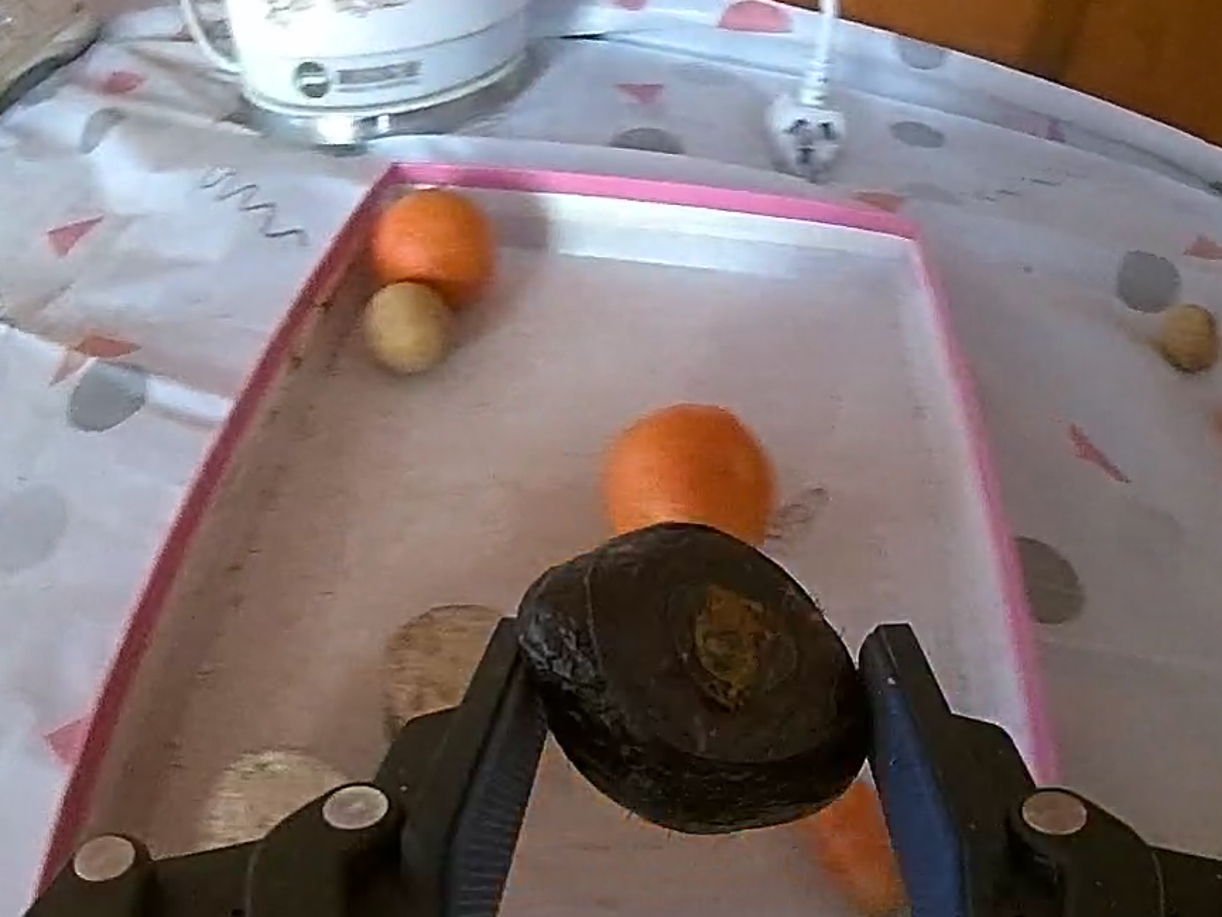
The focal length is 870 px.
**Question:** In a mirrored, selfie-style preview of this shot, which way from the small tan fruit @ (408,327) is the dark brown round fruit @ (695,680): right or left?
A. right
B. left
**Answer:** B

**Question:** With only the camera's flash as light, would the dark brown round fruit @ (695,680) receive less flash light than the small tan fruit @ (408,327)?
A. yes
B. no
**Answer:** B

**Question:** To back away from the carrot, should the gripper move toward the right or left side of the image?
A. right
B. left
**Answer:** B

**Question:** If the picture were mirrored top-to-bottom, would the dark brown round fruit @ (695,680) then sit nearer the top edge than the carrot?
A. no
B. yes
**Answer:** A

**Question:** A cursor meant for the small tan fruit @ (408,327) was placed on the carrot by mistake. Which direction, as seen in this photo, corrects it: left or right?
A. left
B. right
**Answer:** A

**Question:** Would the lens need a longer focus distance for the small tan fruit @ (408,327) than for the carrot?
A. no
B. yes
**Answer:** B

